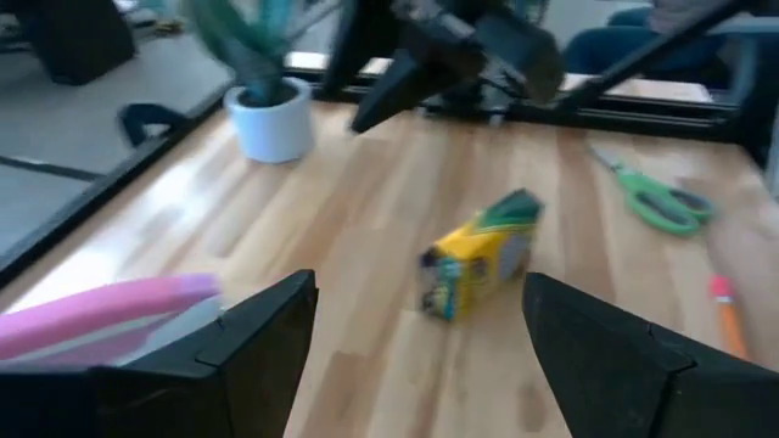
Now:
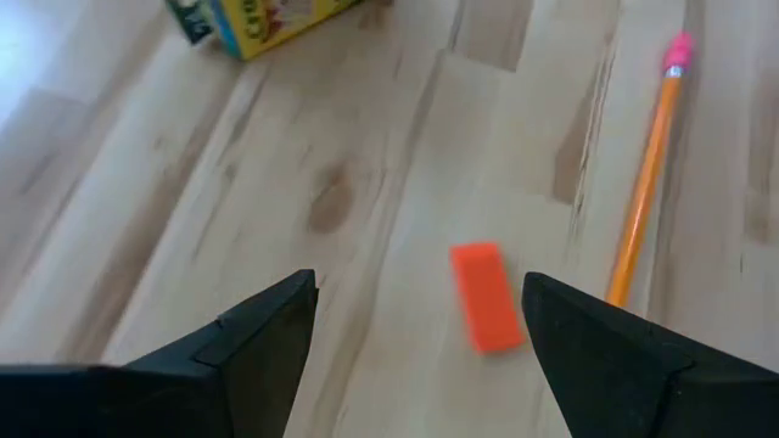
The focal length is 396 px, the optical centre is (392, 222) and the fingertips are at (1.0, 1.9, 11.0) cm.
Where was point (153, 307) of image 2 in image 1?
out of view
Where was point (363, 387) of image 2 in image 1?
out of view
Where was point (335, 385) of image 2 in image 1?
out of view
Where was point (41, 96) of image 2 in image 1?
[340, 356]
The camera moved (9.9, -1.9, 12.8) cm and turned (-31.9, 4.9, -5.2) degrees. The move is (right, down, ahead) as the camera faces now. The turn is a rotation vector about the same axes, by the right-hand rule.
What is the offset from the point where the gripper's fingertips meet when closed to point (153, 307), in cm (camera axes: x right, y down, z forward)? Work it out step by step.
In image 1: out of view, so can't triangulate
Depth ≈ 16.8 cm
Right of the camera = (x - centre x) × depth / focal length = (153 - 392) × 16.8 / 396 = -10.1 cm
Down from the camera = (y - centre y) × depth / focal length = (307 - 222) × 16.8 / 396 = 3.6 cm
Offset = (right, down, depth) - fingertips = (-10.1, 3.6, 16.8) - (1.0, 1.9, 11.0) = (-11.1, 1.7, 5.8) cm
Between the fingers? no
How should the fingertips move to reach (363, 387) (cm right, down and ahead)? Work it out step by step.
In image 1: out of view, so can't triangulate
Depth ≈ 16.9 cm
Right of the camera = (x - centre x) × depth / focal length = (363 - 392) × 16.9 / 396 = -1.2 cm
Down from the camera = (y - centre y) × depth / focal length = (387 - 222) × 16.9 / 396 = 7.0 cm
Offset = (right, down, depth) - fingertips = (-1.2, 7.0, 16.9) - (1.0, 1.9, 11.0) = (-2.2, 5.1, 5.9) cm
Between the fingers? no
